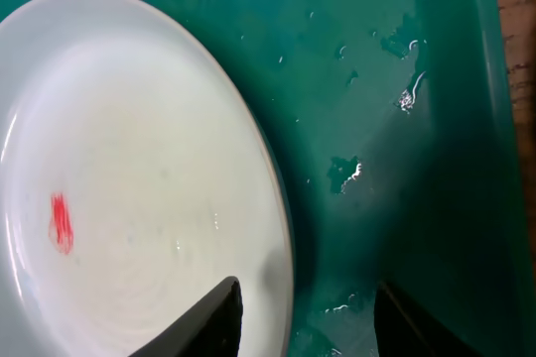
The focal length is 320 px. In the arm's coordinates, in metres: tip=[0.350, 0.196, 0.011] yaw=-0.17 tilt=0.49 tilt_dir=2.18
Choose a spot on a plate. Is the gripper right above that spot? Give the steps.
Plate: pixel (141, 212)
Going straight down, the gripper lands at: (323, 274)
Gap right in the image: about -0.076 m
Gap up in the image: about 0.016 m
Image right, in the arm's axes = (cos(yaw), sin(yaw)) = (cos(-0.17), sin(-0.17)) = (0.986, -0.169)
Image up, in the arm's axes = (-sin(yaw), cos(yaw)) = (0.169, 0.986)
Move = gap right * image right + gap up * image up = -0.076 * (0.986, -0.169) + 0.016 * (0.169, 0.986) = (-0.072, 0.029) m
Goal = tip + move = (0.350, 0.196) + (-0.072, 0.029) = (0.278, 0.225) m
Distance to move = sqrt((-0.072)^2 + 0.029^2) = 0.078 m
Lined up (within 0.02 m)? 0.078 >= 0.02, so no
